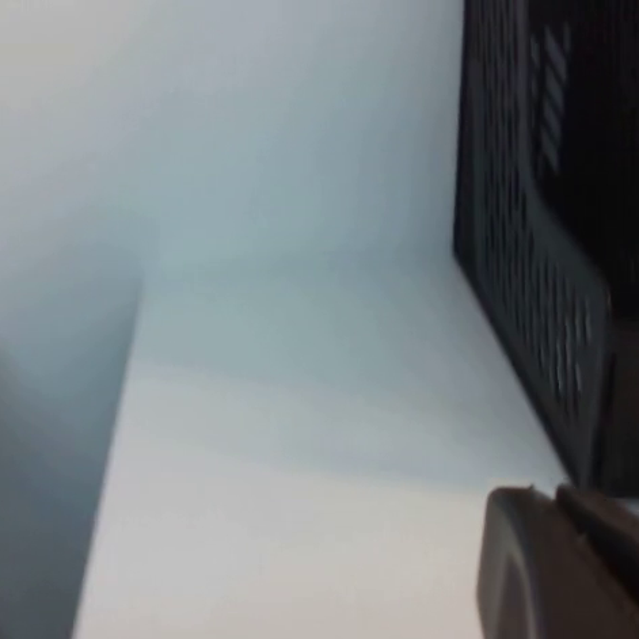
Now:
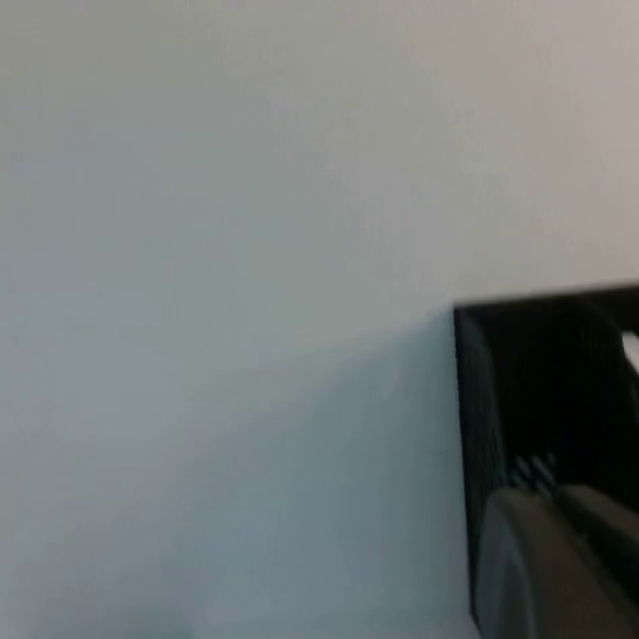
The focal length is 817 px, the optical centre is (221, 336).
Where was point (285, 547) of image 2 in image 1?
[251, 150]
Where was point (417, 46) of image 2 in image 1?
out of view
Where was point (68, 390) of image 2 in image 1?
out of view
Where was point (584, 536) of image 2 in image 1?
on the gripper
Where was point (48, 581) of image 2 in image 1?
out of view
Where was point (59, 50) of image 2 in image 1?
out of view
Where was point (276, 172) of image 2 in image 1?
out of view
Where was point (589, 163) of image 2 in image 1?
out of view
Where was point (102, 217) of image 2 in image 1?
out of view
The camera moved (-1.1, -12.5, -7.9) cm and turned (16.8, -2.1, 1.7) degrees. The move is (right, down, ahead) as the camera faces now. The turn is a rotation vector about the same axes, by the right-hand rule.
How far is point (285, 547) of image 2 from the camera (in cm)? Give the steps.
Same point in image 1: (251, 150)
Lens distortion: small
Without the rotation = (251, 150) rotated by (-16.8, 2.1, -1.7) degrees = (278, 391)
Parallax in y = 391 − 547 = -156 px
Pixels from centre = 391 − 336 = 55 px
Depth = (focal length × move down − pixels from centre × move ahead) / parallax = (817 × (-12.5) − 55 × (-7.9)) / (-156) = (-10212.5 − (-434.5)) / (-156) = -9778 / (-156) = 62.7 cm
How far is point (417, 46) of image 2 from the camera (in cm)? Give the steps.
Same point in image 1: out of view, so can't triangulate
Depth by eye ≈ 54.4 cm
